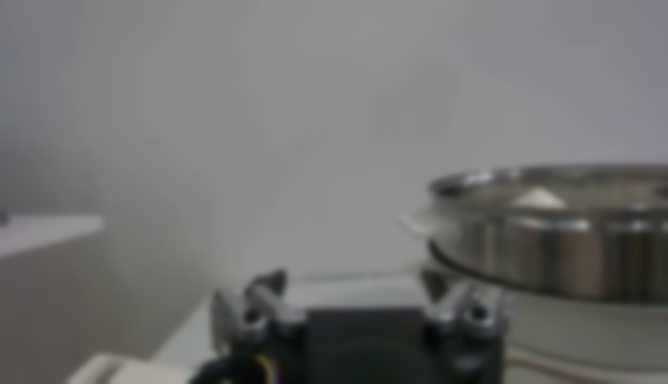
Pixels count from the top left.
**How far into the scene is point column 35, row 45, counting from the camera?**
around 26.7 inches

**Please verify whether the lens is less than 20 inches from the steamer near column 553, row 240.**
yes

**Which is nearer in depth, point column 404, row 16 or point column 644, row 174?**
point column 644, row 174

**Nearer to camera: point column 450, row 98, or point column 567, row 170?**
point column 567, row 170

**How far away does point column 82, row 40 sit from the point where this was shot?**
around 26.5 inches

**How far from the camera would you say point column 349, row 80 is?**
around 26.3 inches

